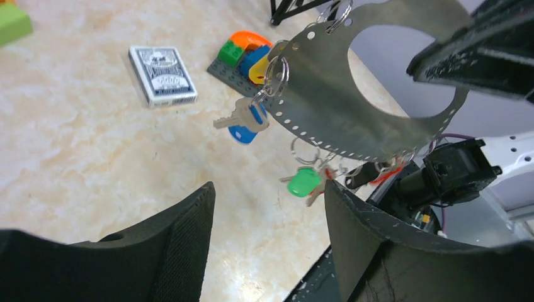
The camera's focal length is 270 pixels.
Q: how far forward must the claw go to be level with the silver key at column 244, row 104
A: 56 millimetres
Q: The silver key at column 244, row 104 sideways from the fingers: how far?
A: 18 millimetres to the left
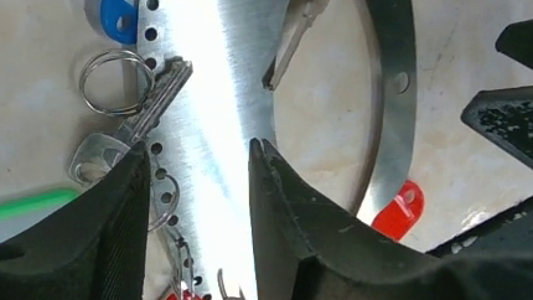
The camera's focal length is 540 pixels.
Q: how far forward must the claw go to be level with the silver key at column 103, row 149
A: 10 millimetres
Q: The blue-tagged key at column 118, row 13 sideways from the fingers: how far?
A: 25 millimetres to the left
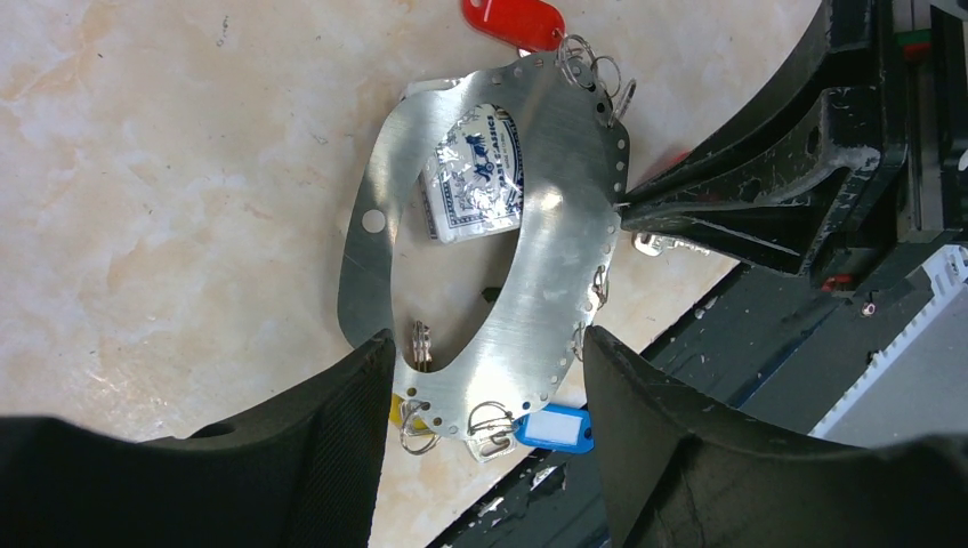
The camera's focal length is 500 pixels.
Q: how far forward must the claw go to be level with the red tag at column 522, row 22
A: 146 millimetres
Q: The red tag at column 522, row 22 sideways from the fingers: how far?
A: 13 millimetres to the right
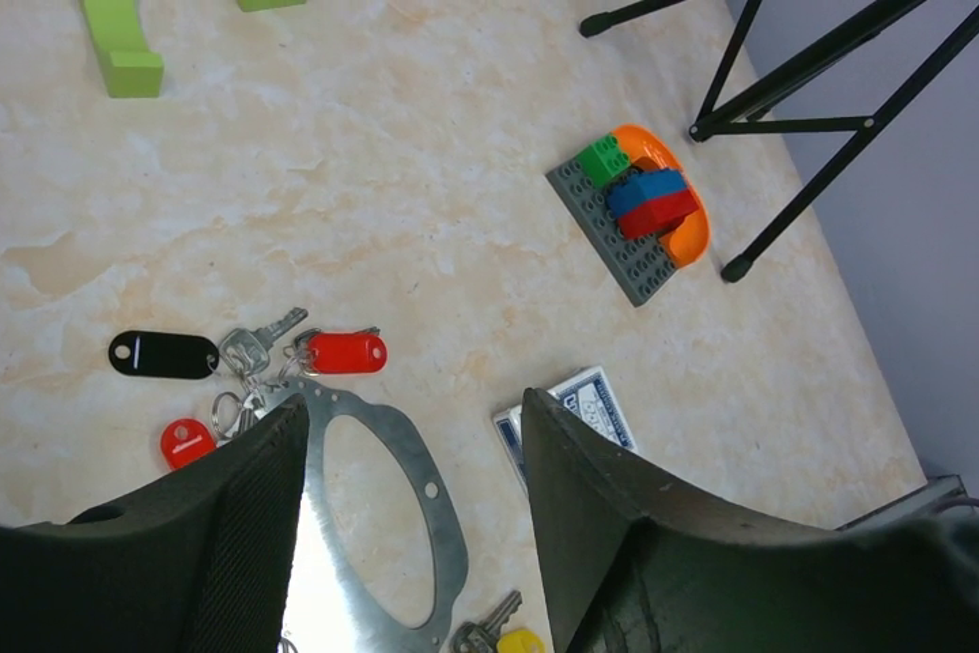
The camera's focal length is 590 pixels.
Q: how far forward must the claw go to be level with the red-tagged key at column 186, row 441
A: 49 millimetres
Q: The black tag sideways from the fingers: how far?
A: 122 millimetres to the left
